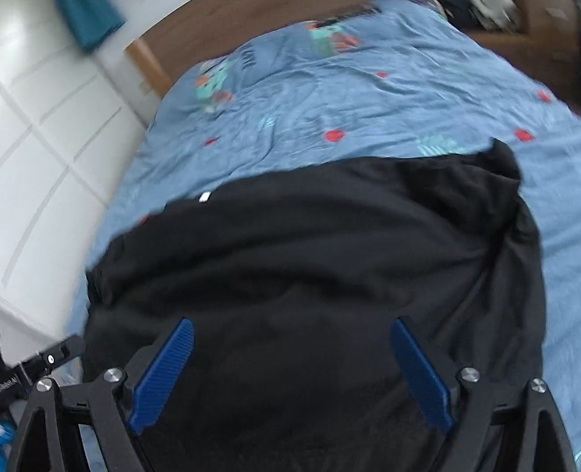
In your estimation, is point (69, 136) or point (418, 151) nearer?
point (418, 151)

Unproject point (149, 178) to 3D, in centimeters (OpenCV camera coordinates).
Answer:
(-48.5, -20.0, 84.4)

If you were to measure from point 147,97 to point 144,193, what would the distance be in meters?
1.184

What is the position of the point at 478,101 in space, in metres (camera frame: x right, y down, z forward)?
(0.407, -0.296, 0.440)

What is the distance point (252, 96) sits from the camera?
2.928 ft

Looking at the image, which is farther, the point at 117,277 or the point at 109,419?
the point at 117,277

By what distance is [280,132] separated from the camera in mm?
638

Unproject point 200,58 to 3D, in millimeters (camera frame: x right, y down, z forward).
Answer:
(-511, -1006, 1258)

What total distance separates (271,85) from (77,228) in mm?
1063

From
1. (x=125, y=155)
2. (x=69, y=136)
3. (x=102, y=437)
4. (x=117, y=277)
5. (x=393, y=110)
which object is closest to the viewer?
(x=102, y=437)

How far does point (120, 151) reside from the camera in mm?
1396

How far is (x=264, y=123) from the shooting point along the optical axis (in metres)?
0.706

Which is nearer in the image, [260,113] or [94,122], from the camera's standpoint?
[260,113]

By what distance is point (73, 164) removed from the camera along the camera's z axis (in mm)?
1031

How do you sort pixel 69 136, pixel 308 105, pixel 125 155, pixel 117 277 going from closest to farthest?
pixel 117 277
pixel 308 105
pixel 69 136
pixel 125 155

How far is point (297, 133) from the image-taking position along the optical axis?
60.1 cm

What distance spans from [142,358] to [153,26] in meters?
1.741

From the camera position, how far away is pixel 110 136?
1.326 metres

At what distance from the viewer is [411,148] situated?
0.437m

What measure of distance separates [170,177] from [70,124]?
0.959 meters

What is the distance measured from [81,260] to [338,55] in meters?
1.374

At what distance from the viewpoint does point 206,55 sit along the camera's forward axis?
4.079 feet

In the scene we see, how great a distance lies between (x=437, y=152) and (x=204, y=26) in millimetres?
1407
